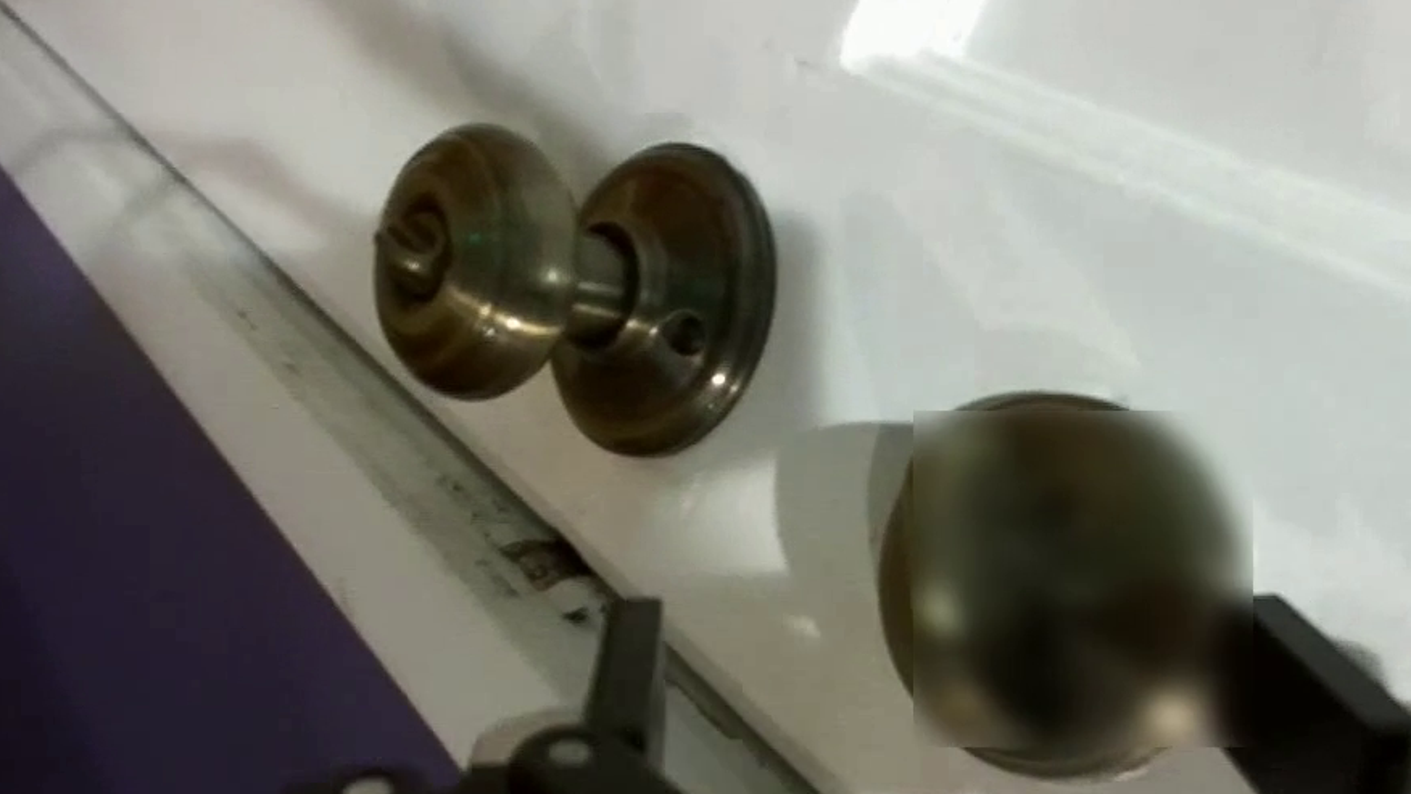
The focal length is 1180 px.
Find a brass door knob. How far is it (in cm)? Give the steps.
Location: (620, 289)
Edge pixels: (374, 271), (772, 311)
Apparent span = sqrt((772 - 374)^2 + (311 - 271)^2) = 400 px
Actual span: about 7.7 cm
Distance from the camera = focal length * actual span / apparent span = 1180 * 7.7 / 400 = 22.7 cm
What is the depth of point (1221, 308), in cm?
17.9
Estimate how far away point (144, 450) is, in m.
0.442
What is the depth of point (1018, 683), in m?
0.179
